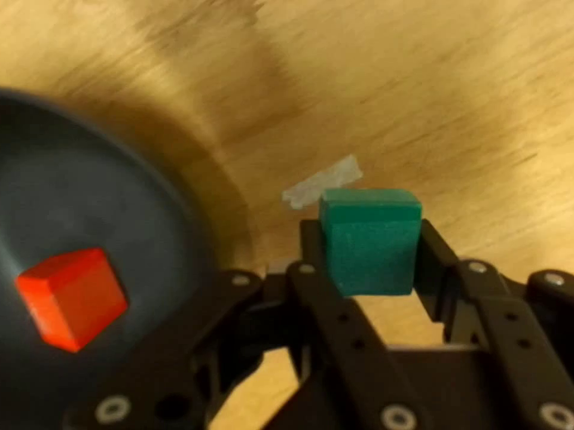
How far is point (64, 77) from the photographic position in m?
0.206

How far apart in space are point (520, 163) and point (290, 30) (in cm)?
12.7

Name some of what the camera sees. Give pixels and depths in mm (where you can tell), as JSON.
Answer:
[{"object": "pale scrap", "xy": [324, 181]}, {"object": "green block", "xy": [375, 256], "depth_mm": 152}, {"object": "black bowl", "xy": [49, 191], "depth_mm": 230}, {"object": "orange block", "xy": [72, 298], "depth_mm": 219}]

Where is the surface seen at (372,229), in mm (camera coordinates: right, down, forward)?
(29, 5, 149)

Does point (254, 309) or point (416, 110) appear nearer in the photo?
point (254, 309)

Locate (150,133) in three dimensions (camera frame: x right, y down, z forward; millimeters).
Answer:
(-67, -40, 215)

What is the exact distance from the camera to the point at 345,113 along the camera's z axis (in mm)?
207

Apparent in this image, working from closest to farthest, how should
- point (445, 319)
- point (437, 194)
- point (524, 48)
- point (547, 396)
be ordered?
point (547, 396)
point (445, 319)
point (524, 48)
point (437, 194)

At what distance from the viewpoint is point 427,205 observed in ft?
0.732

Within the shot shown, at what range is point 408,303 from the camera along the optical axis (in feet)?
0.805

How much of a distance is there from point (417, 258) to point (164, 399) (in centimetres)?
10.9

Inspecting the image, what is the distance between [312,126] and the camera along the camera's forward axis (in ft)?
0.691

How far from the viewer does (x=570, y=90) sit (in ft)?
0.654

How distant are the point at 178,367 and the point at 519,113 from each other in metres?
0.191

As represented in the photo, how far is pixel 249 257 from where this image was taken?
23.8 centimetres

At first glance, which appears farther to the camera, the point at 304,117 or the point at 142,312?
the point at 142,312

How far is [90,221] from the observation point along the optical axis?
236mm

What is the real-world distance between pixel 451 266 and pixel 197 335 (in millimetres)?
80
